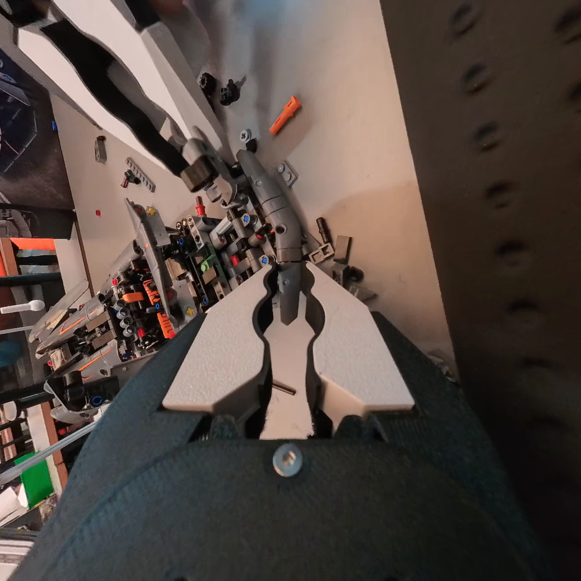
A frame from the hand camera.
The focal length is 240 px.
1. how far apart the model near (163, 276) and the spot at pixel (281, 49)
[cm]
16.2 centimeters
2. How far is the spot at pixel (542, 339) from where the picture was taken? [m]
0.088 meters
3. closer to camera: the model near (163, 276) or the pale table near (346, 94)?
the pale table
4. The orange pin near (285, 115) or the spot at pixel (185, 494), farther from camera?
the orange pin near (285, 115)
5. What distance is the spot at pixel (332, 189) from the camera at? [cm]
14.6 centimeters
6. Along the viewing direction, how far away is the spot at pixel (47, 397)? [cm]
104.2 centimeters
